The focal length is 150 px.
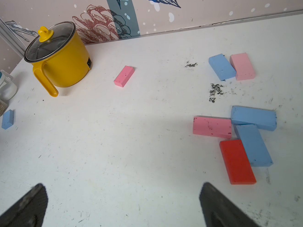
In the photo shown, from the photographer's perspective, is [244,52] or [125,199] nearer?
[125,199]

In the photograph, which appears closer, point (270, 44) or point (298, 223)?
point (298, 223)

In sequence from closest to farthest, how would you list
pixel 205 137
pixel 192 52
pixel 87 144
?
pixel 205 137 < pixel 87 144 < pixel 192 52

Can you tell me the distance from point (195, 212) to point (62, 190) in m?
0.251

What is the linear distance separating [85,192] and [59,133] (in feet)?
0.549

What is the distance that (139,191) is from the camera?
0.923ft

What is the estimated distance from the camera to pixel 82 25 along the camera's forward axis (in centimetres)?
55.1

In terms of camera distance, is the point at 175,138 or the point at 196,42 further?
the point at 196,42

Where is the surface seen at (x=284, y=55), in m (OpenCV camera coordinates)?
(0.269, -0.113, 0.369)

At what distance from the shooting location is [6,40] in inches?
23.96

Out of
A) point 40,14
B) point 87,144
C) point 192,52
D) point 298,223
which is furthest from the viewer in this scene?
point 40,14

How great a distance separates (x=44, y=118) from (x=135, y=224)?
362mm

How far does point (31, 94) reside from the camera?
483 millimetres

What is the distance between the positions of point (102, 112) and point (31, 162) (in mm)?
212

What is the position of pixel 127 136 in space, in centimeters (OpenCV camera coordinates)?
(-5.5, 4.5, 33.9)

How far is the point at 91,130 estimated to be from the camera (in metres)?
0.362

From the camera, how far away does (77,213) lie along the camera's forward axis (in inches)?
10.89

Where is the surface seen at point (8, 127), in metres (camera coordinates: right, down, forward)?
(-0.454, 0.045, 0.421)

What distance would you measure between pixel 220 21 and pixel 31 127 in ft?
2.090

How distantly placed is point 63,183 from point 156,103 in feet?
0.857

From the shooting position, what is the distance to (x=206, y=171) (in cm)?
28.3

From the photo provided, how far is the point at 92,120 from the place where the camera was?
1.234 feet

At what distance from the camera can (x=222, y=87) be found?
1.175 feet
